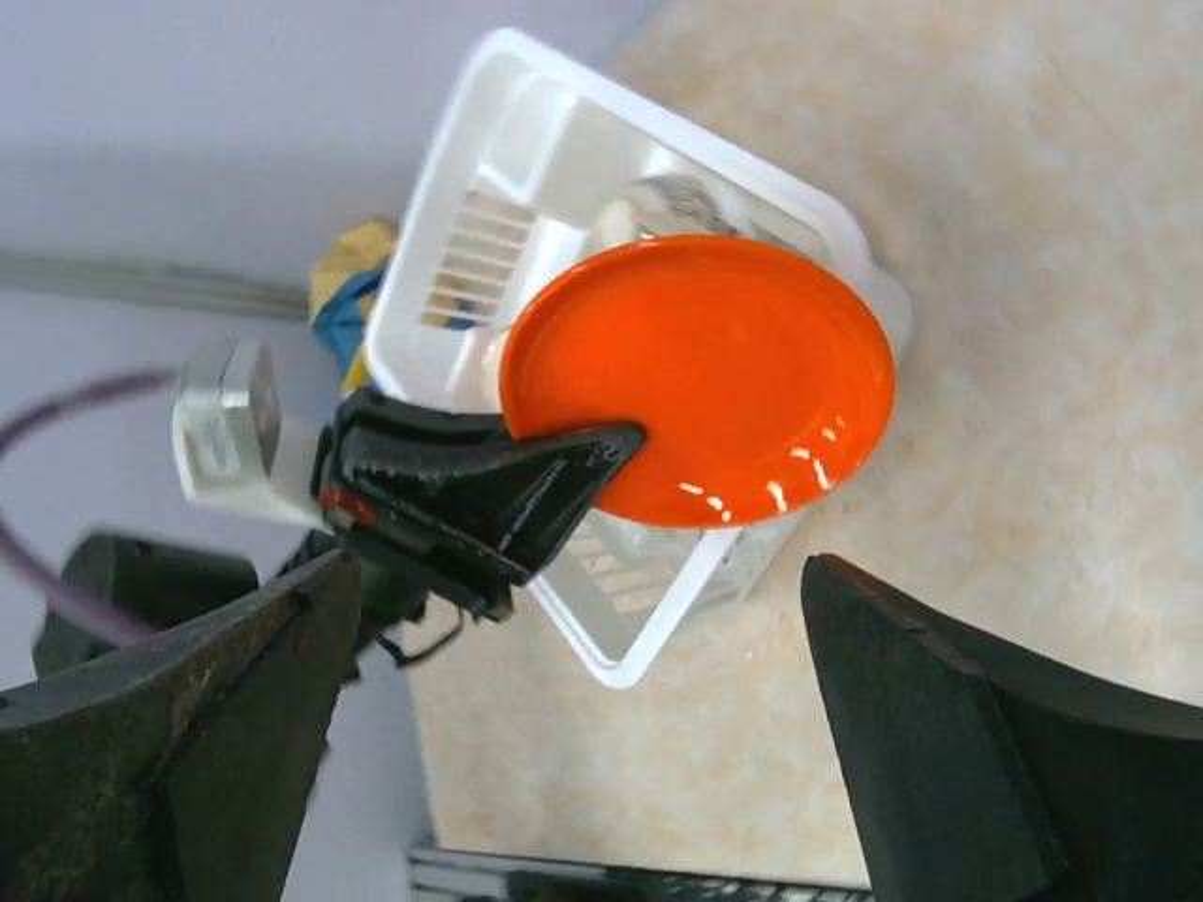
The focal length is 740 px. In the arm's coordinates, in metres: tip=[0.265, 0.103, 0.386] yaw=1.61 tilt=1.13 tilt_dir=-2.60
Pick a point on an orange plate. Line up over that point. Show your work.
Orange plate: at (728, 346)
Where the gripper would land: (1062, 517)
Error right in the image ≈ -0.051 m
Error up in the image ≈ 0.067 m
Image right, in the arm's axes = (cos(yaw), sin(yaw)) = (cos(1.61), sin(1.61)) = (-0.039, 0.999)
Image up, in the arm's axes = (-sin(yaw), cos(yaw)) = (-0.999, -0.039)
Move = error right * image right + error up * image up = -0.051 * (-0.039, 0.999) + 0.067 * (-0.999, -0.039) = (-0.065, -0.054) m
New position = tip + move = (0.265, 0.103) + (-0.065, -0.054) = (0.200, 0.049) m
Length of the move = sqrt((-0.065)^2 + (-0.054)^2) = 0.085 m
Lined up before moving (within 0.02 m)? 0.085 >= 0.02, so no
